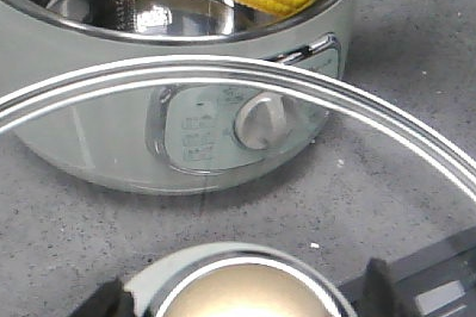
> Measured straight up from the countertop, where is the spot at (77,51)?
It's 12.3 centimetres up.
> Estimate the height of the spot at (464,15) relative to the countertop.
It's 0.0 centimetres up.
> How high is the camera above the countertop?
It's 30.8 centimetres up.
